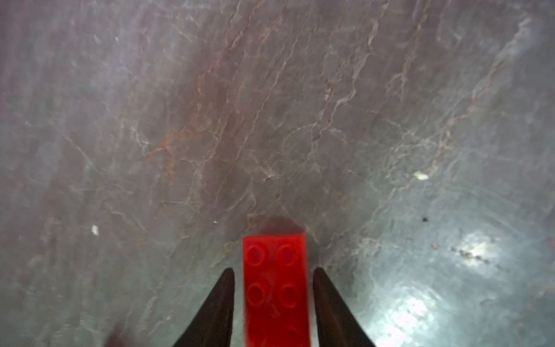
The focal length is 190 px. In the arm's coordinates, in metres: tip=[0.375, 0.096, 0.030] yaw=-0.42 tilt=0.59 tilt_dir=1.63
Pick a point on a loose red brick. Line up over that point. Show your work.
Loose red brick: at (275, 288)
Spot straight below the gripper: (275, 280)
Offset right in the image ~ 0.002 m
Offset up in the image ~ -0.001 m
Image right, in the arm's axes = (cos(yaw), sin(yaw)) = (cos(-0.42), sin(-0.42)) = (0.913, -0.408)
Image up, in the arm's axes = (-sin(yaw), cos(yaw)) = (0.408, 0.913)
Move = offset right * image right + offset up * image up = 0.002 * (0.913, -0.408) + (-0.001) * (0.408, 0.913) = (0.001, -0.002) m
Goal = tip + move = (0.375, 0.096) + (0.001, -0.002) = (0.376, 0.094) m
Distance to move = sqrt(0.001**2 + (-0.002)**2) = 0.002 m
Already lined up (within 0.02 m)? 0.002 < 0.02, so yes
